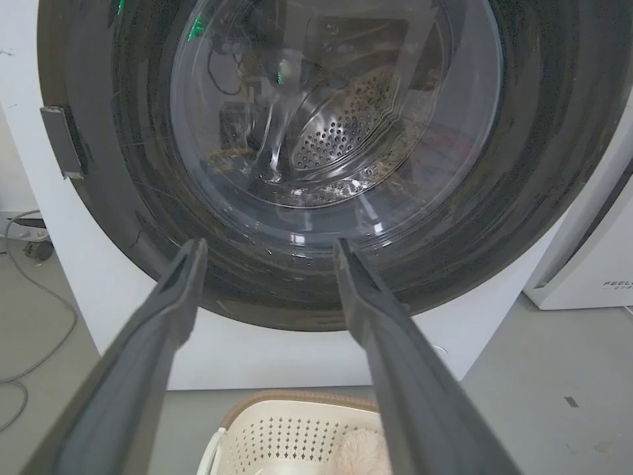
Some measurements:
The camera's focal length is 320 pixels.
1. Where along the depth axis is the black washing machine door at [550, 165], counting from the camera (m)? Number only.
0.321
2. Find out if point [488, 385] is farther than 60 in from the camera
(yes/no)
No.
